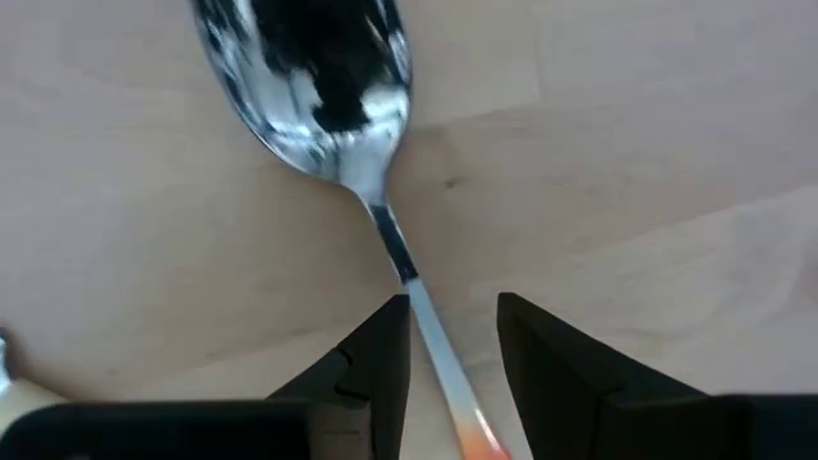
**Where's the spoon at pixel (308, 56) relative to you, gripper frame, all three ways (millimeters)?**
33 millimetres to the left, 61 millimetres up and 1 millimetre forward.

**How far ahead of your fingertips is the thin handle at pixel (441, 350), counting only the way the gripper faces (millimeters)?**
8 millimetres.

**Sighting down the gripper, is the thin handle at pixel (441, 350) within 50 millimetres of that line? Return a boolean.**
True

